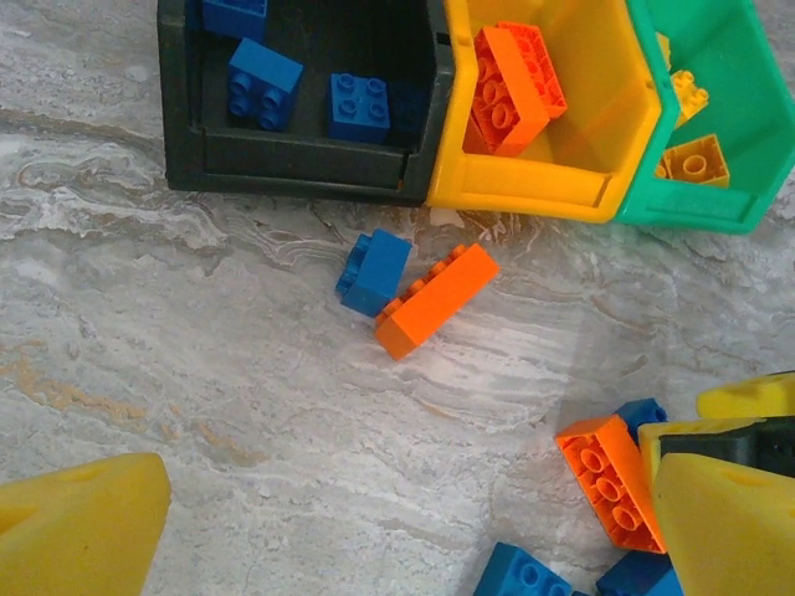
If you spun the picture half a turn, which of the square blue lego located at (368, 282) or the blue brick located at (263, 77) would sit higher in the frame? Answer in JSON.
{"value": "the square blue lego"}
Imagine looking back at the camera from the far side of the scene. Would the orange brick located at (413, 317) be on your left or right compared to the blue brick located at (263, 77)? Answer in JSON.
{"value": "left"}
Would the blue brick located at (263, 77) survive a crop that discards the right half of the image? Answer in JSON.
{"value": "yes"}
